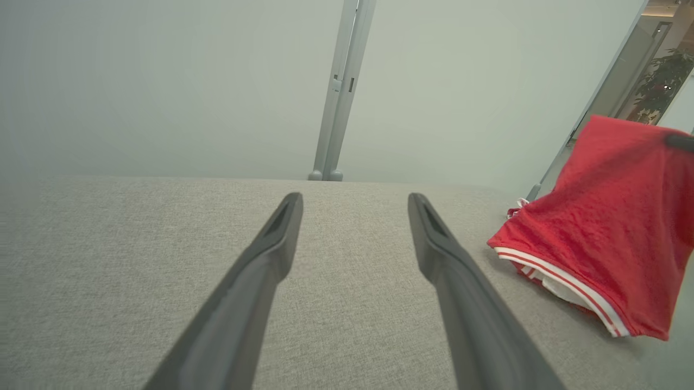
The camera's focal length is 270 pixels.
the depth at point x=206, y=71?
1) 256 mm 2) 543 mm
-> 2
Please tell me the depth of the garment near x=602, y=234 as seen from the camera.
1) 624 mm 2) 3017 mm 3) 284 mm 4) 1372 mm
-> 3
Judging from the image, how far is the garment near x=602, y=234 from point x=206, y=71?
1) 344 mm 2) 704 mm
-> 2
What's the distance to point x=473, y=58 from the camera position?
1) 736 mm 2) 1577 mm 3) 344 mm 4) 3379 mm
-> 1
